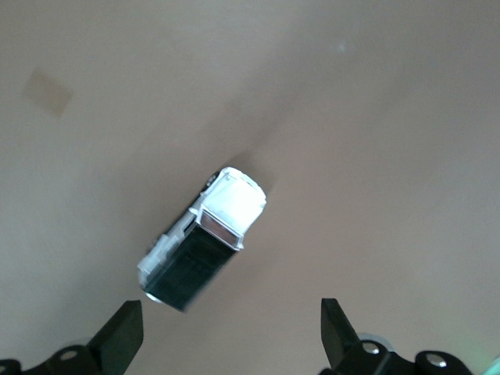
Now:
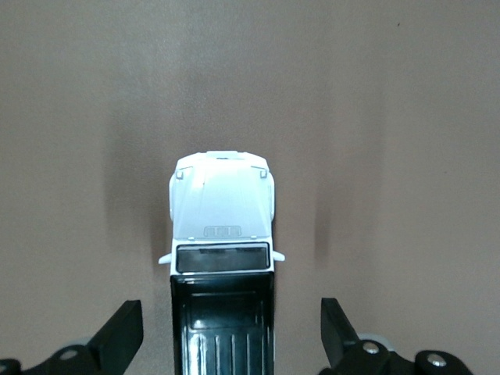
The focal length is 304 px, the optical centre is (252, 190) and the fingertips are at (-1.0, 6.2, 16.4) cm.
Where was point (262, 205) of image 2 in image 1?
[251, 219]
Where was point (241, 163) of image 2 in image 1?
[256, 193]
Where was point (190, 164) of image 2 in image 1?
[235, 177]
